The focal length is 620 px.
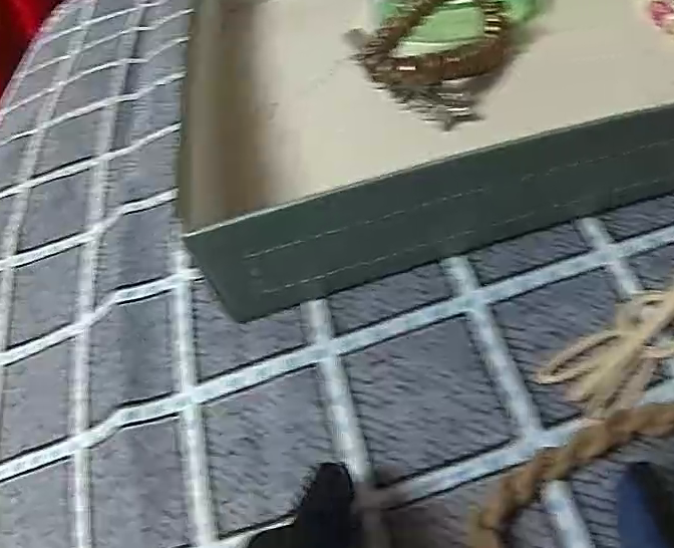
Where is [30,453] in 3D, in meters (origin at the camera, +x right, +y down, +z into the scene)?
(-0.094, 0.050, 0.164)

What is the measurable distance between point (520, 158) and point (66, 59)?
11.64 inches

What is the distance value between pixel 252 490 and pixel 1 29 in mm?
823

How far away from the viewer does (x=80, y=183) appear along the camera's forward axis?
0.24 meters

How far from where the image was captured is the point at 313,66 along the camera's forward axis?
0.795 feet

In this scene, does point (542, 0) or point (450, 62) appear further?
point (542, 0)

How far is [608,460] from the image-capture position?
11.9 cm

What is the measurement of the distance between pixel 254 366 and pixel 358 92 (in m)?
0.11

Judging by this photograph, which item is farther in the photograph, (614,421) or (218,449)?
(218,449)

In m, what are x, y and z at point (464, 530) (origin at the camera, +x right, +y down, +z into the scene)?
(0.025, 0.053, 0.119)

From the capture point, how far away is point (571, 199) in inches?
6.13

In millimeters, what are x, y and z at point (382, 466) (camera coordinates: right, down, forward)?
(9, 43, 133)

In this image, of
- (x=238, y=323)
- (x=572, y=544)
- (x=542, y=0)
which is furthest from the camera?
(x=542, y=0)

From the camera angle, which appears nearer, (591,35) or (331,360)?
(331,360)

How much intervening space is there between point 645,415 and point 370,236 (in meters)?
0.08

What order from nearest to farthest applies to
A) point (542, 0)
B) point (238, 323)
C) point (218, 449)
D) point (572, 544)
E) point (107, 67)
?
point (572, 544)
point (218, 449)
point (238, 323)
point (542, 0)
point (107, 67)

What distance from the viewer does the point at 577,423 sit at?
0.13 metres

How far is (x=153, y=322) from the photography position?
17.9cm

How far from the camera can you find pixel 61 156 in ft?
0.83

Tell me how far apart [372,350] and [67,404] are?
0.309 feet

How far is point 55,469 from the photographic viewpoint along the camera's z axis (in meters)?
0.16

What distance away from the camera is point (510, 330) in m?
0.15

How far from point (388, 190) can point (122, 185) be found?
0.13 metres
